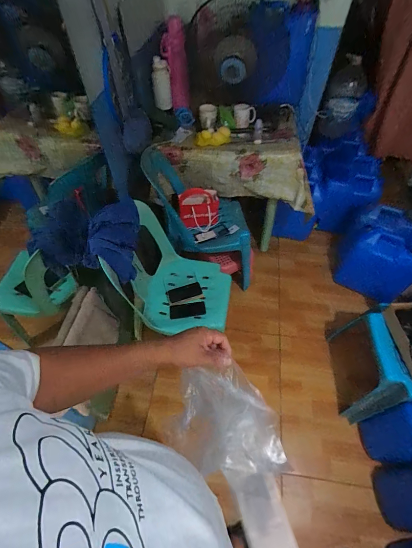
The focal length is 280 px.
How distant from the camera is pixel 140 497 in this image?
26.8cm

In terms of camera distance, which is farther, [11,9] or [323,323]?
[323,323]

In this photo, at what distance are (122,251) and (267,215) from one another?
0.943m

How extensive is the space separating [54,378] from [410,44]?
238.5 cm

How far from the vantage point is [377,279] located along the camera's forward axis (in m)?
1.419

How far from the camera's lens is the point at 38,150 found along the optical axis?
1.313 meters

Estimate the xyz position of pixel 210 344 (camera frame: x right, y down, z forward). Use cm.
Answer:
(0.8, 12.5, 49.0)

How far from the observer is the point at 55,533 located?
0.608 feet

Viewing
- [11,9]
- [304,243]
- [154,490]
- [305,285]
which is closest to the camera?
[154,490]

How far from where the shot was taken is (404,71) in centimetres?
171.7

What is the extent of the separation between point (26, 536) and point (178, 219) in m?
1.234

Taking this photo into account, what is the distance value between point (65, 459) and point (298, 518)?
1.228 meters

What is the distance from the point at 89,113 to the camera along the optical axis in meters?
1.189

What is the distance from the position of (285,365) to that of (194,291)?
602mm

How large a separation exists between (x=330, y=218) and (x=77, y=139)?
1.465m

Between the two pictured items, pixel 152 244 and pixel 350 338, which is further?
pixel 350 338

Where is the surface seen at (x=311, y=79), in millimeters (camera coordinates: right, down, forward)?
(553, -1017, 1436)

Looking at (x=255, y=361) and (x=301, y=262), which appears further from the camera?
(x=301, y=262)

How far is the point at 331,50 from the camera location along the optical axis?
1412 millimetres

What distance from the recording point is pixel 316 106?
1558mm

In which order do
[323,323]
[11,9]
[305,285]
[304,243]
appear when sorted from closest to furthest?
[11,9] < [323,323] < [305,285] < [304,243]

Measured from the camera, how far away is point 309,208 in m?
1.294

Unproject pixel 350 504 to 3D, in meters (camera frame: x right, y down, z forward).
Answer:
(0.539, 0.860, 1.026)
